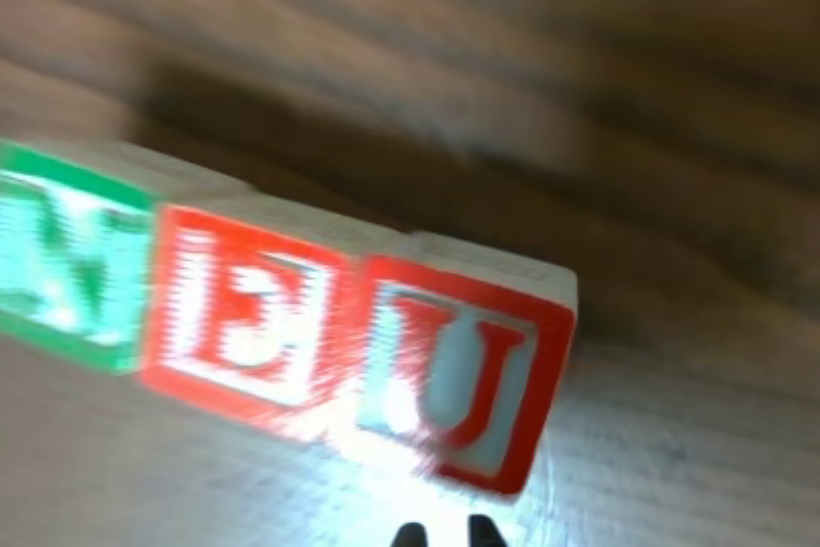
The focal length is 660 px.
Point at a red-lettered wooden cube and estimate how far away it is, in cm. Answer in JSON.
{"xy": [258, 256], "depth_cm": 9.3}
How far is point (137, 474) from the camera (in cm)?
14.3
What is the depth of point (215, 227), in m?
0.093
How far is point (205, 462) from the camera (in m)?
0.139
